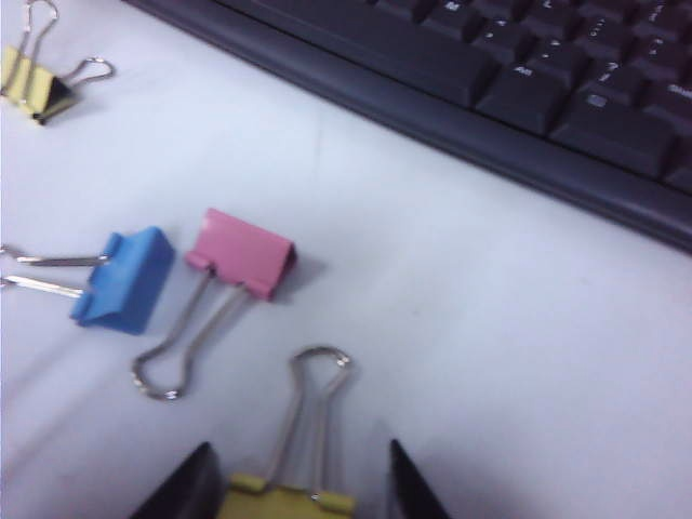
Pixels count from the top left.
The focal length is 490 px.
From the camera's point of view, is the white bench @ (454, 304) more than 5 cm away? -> Yes
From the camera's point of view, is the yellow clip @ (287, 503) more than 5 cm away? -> Yes
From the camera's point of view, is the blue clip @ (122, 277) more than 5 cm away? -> Yes
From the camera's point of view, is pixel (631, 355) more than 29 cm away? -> No
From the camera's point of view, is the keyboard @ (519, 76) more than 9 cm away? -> Yes
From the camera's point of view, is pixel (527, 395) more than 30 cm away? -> No
